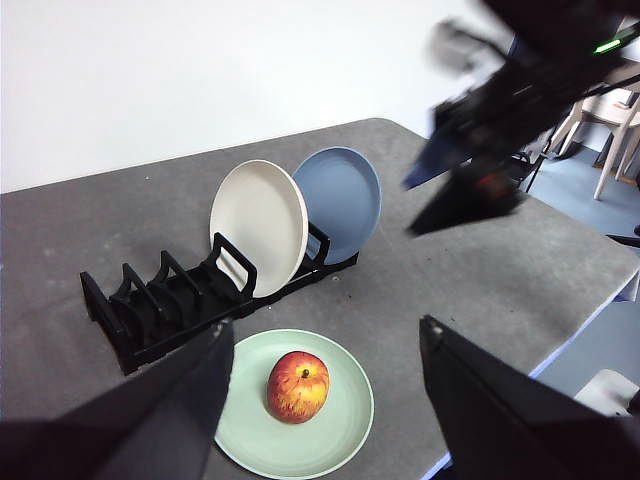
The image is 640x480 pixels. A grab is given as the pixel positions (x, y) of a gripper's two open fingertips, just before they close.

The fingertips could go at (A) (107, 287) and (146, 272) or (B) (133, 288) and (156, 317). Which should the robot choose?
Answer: A

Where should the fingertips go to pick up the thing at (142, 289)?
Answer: [[111, 292], [151, 277]]

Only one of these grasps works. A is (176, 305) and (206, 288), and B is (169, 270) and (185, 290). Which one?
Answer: A

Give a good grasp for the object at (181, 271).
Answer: [[158, 287], [202, 279]]

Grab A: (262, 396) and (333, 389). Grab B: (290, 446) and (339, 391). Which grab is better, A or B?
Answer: A

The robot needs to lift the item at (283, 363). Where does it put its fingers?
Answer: [[259, 382], [335, 397]]

